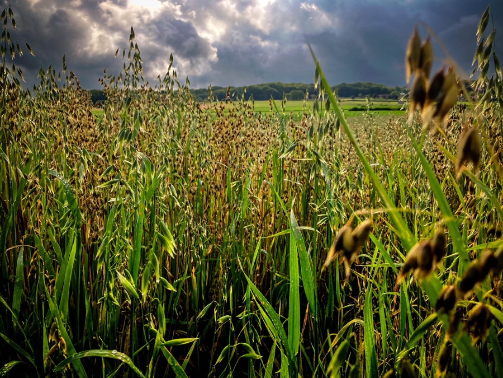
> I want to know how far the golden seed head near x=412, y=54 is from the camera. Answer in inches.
About 6.2 in.
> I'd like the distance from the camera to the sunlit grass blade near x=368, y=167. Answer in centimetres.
About 17.1 cm.
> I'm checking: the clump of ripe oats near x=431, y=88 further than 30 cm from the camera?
No.
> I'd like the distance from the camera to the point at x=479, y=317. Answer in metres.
About 0.172 m.
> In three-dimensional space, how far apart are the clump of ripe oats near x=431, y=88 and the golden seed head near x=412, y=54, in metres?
About 0.018 m.
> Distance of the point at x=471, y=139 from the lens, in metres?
About 0.168 m.
